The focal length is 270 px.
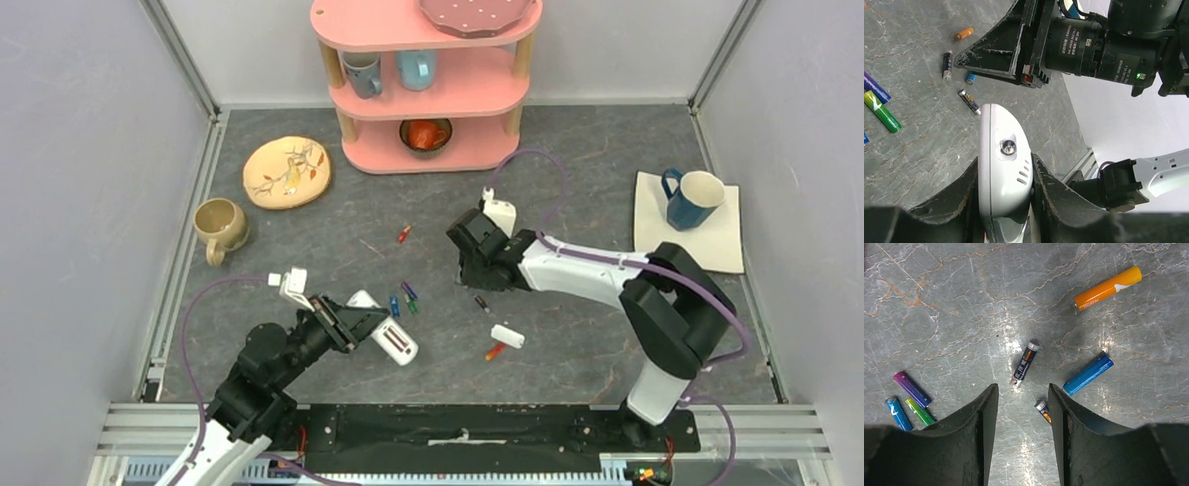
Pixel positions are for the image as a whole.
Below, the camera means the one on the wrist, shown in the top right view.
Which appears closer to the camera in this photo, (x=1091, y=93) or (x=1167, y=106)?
(x=1167, y=106)

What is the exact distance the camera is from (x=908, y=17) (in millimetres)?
304

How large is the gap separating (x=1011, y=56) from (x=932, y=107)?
10.5cm

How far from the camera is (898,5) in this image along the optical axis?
29.5cm

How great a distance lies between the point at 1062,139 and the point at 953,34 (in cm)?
37.2

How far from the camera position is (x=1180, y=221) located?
0.035 meters

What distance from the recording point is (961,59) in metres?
0.303

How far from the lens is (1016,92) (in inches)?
19.55

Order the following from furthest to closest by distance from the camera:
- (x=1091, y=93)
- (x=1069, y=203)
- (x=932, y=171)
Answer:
(x=1091, y=93)
(x=932, y=171)
(x=1069, y=203)

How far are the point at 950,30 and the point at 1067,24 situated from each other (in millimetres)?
179

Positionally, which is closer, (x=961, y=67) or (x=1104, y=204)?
(x=961, y=67)

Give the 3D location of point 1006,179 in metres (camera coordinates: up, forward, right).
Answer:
(-0.019, 0.085, -0.006)

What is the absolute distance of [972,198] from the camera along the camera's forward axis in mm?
91

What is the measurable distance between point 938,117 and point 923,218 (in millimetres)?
246

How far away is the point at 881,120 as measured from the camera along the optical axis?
0.756ft

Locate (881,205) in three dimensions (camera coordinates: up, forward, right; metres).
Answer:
(-0.070, 0.210, -0.120)

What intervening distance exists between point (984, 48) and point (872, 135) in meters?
0.146

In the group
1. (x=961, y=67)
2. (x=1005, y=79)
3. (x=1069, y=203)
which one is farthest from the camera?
(x=1005, y=79)

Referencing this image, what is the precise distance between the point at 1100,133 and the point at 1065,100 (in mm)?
171

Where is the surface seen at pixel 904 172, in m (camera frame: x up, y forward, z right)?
(-0.048, 0.239, -0.113)

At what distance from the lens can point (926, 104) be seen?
289 mm

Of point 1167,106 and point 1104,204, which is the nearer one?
point 1104,204

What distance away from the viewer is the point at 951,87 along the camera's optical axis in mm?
335
